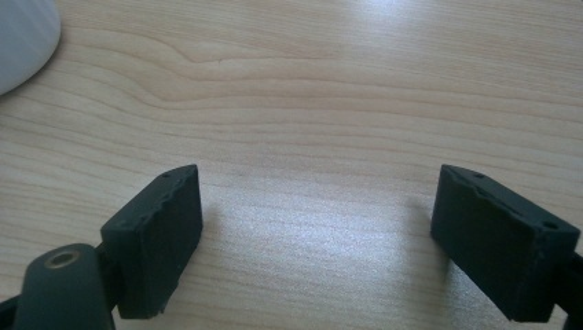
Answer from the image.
The depth at the spot at pixel (255, 245) is 10 centimetres.
Of the spot at pixel (74, 36) and the spot at pixel (30, 164), the more distant from the viewpoint is the spot at pixel (74, 36).
As the crow flies, the spot at pixel (30, 164) to the spot at pixel (74, 36) is 7 centimetres.
The spot at pixel (490, 105) appears at a camera distance of 13 centimetres.
The spot at pixel (582, 168) is at a depth of 12 centimetres.
